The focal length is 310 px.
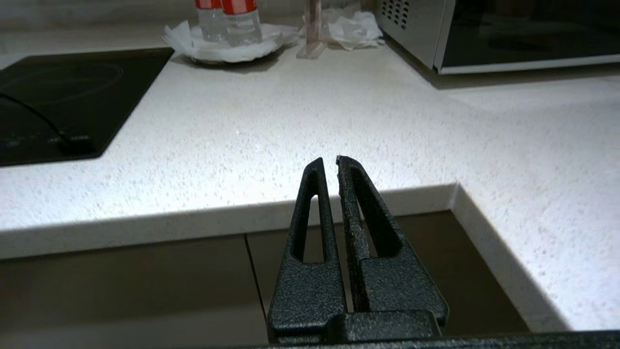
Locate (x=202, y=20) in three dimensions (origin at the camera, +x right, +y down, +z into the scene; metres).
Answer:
(-0.215, -0.304, 0.612)

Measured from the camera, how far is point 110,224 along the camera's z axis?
293mm

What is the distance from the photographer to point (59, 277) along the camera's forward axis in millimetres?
332

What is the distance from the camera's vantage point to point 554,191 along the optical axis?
30.4 cm

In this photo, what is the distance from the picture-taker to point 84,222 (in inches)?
11.39

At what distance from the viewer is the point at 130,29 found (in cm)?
71.2

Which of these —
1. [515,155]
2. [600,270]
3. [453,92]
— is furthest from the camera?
[453,92]

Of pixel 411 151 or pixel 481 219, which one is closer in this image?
pixel 481 219

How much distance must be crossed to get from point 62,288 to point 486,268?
0.463 meters

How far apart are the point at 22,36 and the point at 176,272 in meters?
0.735

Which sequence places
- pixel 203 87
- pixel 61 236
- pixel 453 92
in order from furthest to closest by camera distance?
pixel 203 87 > pixel 453 92 > pixel 61 236

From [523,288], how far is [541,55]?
402mm

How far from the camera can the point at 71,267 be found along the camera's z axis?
0.324m

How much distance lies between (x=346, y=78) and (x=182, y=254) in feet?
1.240

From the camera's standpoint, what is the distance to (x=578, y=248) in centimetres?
25.0

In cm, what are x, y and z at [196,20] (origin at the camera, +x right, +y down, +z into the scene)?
(-26.6, -35.9, 72.3)

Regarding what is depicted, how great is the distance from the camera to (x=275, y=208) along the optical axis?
12.07 inches

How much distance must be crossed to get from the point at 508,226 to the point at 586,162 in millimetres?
158

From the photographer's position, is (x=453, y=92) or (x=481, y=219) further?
(x=453, y=92)

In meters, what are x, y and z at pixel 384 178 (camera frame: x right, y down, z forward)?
(0.076, 0.003, 0.326)

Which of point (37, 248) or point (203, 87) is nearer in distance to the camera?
point (37, 248)

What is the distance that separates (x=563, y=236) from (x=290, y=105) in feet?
1.148

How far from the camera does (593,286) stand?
224 mm
